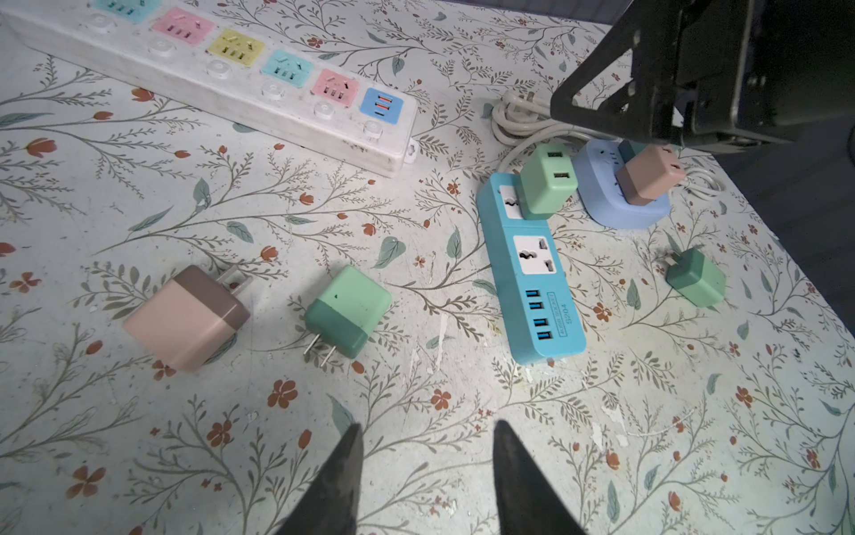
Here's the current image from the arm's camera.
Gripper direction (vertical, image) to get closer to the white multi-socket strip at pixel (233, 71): up.
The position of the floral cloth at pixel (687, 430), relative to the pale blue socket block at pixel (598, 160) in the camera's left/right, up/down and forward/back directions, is 4 centimetres right, 24 centimetres down and 7 centimetres back.
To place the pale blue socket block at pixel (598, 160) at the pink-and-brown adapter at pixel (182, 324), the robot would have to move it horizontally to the left in the image.
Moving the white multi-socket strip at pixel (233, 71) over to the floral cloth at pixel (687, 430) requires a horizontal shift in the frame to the right.
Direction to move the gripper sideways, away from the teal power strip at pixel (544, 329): left.
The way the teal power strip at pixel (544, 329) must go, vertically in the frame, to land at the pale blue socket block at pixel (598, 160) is up.
